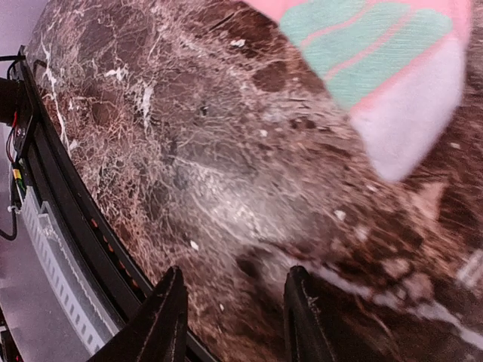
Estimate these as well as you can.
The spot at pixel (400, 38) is 17 millimetres above the tabletop.
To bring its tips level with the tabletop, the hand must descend 30 millimetres.
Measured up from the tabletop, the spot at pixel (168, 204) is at 0 millimetres.
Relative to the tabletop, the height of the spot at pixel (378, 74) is 17 millimetres.
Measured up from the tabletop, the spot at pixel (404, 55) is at 17 millimetres.
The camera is 104 millimetres above the tabletop.
